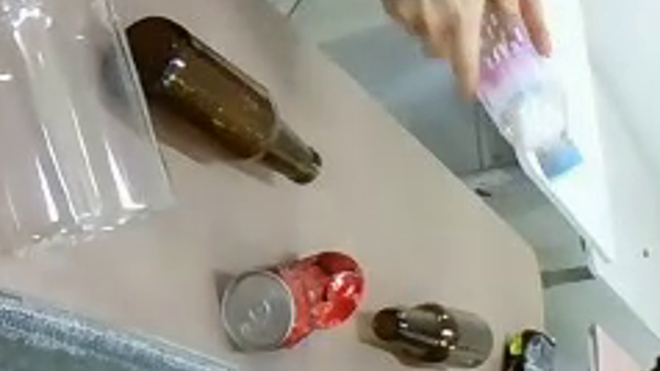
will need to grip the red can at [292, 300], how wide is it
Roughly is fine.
About 5 cm.
